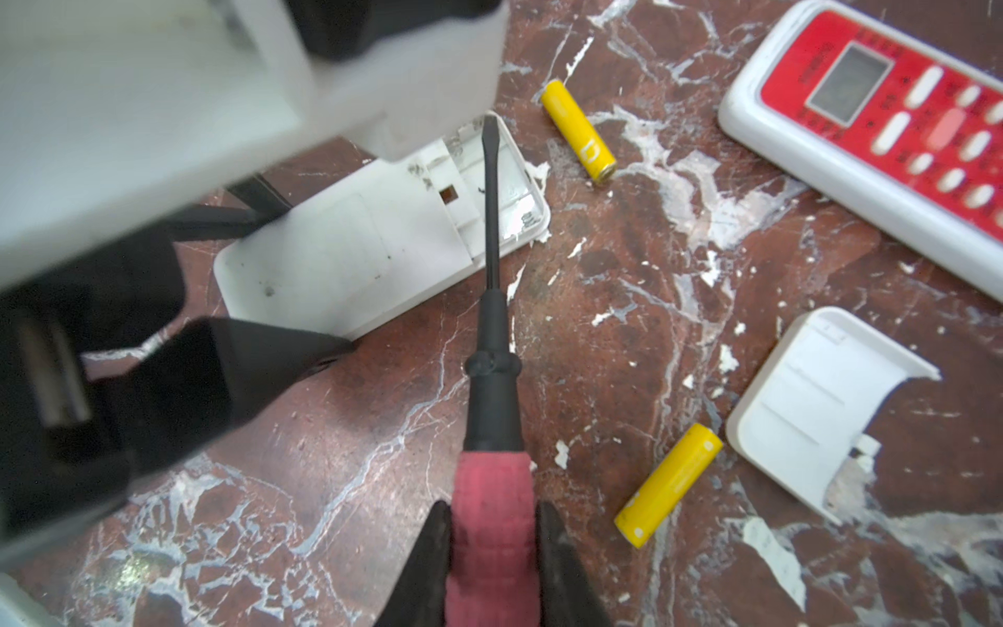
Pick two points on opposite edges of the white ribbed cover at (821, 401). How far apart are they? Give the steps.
True size ~ 4.0 cm
Opposite edges: (764, 363), (865, 432)
Apparent size = sqrt((865 - 764)**2 + (432 - 363)**2) = 122 px
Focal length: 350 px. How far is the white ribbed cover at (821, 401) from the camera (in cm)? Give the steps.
Depth = focal length * true size / apparent size = 350 * 4.0 / 122 = 11.5 cm
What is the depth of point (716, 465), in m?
0.124
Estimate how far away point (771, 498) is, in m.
0.120
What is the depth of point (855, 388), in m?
0.120
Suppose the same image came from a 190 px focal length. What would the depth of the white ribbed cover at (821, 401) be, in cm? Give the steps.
Depth = focal length * true size / apparent size = 190 * 4.0 / 122 = 6.2 cm
